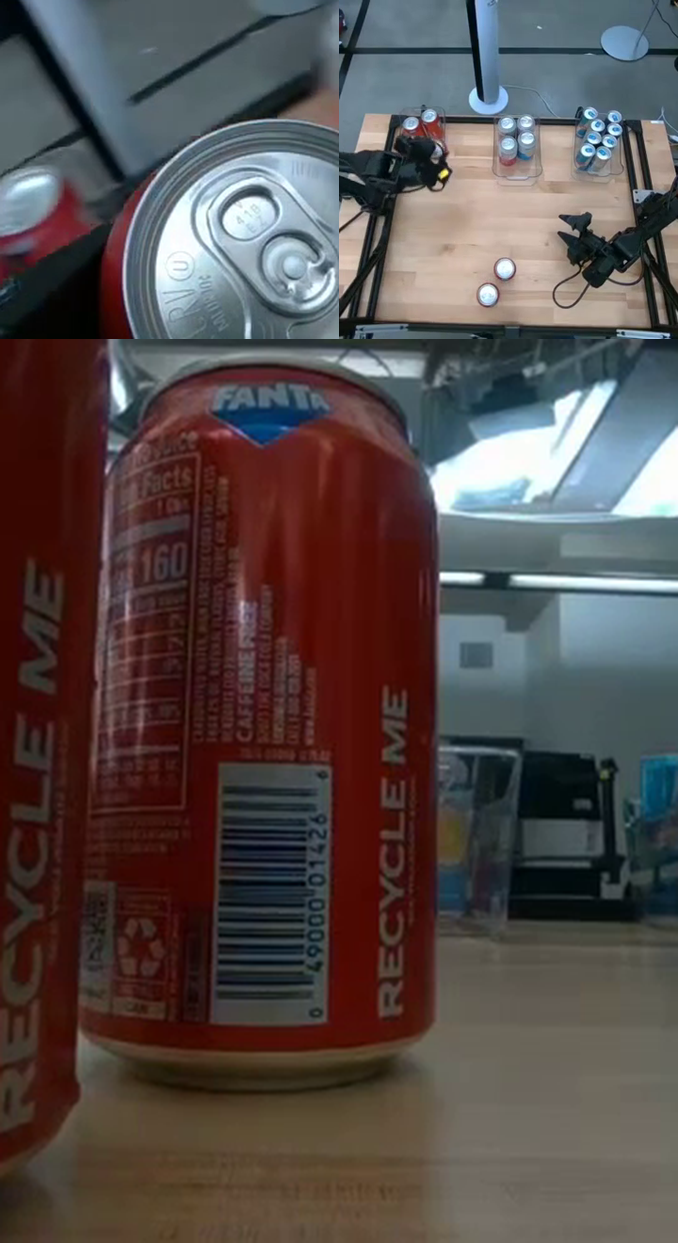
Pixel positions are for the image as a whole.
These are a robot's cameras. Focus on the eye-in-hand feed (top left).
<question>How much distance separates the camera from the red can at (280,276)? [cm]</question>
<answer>approx. 7.2cm</answer>
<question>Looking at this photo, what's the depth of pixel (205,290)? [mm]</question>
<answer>approx. 73mm</answer>
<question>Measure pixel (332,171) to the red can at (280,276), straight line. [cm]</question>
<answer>approx. 2.2cm</answer>
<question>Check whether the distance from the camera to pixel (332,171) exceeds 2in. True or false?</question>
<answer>true</answer>
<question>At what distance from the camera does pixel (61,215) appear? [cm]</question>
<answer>approx. 29.8cm</answer>
